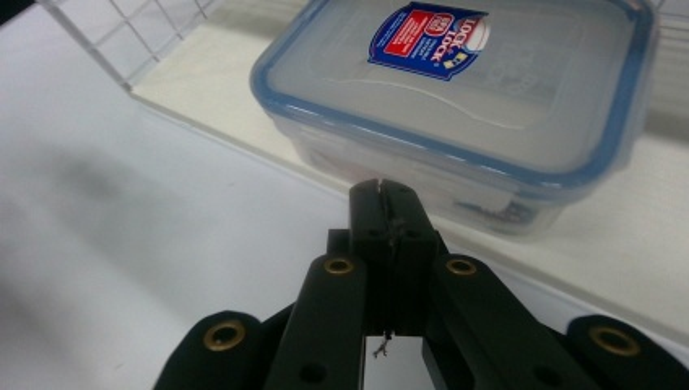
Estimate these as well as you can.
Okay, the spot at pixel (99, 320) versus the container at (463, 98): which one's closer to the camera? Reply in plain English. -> The container at (463, 98) is closer.
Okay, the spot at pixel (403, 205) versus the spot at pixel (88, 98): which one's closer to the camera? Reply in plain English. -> The spot at pixel (403, 205) is closer.
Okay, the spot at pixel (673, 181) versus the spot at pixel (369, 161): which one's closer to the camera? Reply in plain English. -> The spot at pixel (369, 161) is closer.
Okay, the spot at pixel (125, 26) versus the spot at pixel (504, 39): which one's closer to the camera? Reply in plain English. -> The spot at pixel (504, 39) is closer.
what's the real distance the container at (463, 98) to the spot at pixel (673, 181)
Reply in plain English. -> Around 10.0 cm, point to point.
